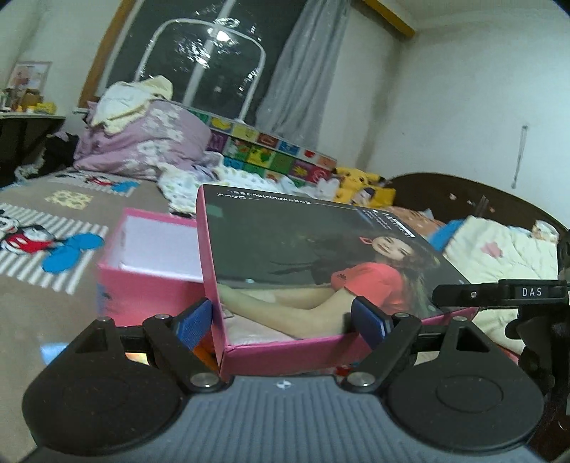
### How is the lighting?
The room is lit evenly enough to see clearly, though the window area is dark.

### Using depth, how far is the flat pink box lid at (321, 256) from the spot at (499, 249) (cm)?
92.2

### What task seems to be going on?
A gripper seems to be taking the lid off a pink box or putting it back on.

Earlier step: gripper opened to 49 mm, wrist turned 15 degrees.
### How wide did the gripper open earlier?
49 mm

### I'm trying to figure out if the spot at (499, 249) or the flat pink box lid at (321, 256) is closer to the camera. Which?
flat pink box lid

### Q: distance between pixel (123, 102) and pixel (451, 125) (cm)?
199.8

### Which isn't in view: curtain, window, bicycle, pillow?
Bicycle

